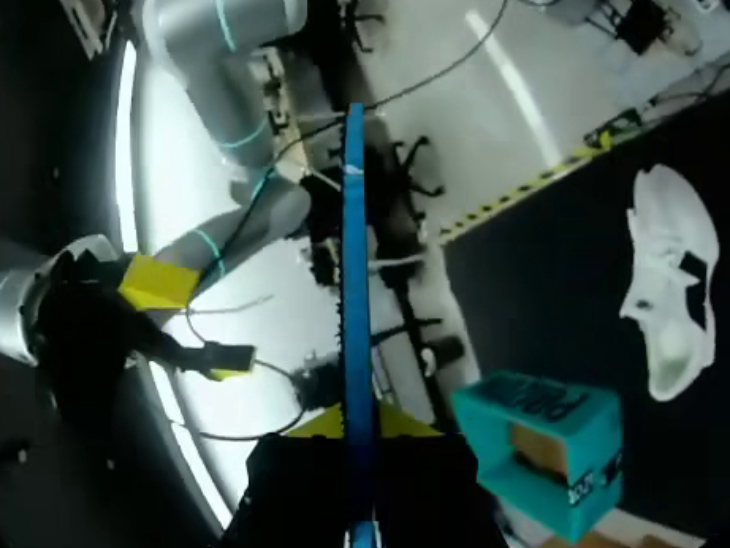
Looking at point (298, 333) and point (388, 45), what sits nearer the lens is point (388, 45).
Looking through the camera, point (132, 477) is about 2.05 metres away.
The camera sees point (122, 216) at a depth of 2.45 metres.
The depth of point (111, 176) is 2.45 metres.
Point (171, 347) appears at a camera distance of 0.24 metres.
